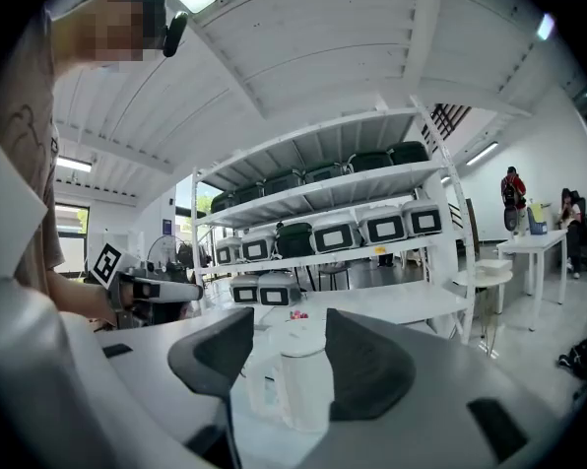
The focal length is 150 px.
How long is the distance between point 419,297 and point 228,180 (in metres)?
1.98

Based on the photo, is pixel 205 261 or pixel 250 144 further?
pixel 205 261

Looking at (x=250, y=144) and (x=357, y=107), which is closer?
(x=357, y=107)

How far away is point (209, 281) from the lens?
4860mm

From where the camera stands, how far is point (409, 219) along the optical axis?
2.929ft

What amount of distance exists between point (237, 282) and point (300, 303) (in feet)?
1.98

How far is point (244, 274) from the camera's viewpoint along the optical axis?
4.538 feet

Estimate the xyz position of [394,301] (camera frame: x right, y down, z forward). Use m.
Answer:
(0.702, 0.466, 0.867)

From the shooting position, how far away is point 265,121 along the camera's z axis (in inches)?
67.65

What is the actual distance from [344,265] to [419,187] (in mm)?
1566

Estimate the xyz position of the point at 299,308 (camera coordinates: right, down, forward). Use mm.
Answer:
(48, 545, 1021)

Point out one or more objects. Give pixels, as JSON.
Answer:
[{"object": "kettle", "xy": [304, 380]}]

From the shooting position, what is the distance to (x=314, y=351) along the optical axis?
529 mm

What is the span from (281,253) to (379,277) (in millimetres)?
2735

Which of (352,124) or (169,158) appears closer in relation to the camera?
(352,124)

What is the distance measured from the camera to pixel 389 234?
0.89 meters

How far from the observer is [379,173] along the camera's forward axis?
76.0cm

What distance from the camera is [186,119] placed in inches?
57.35
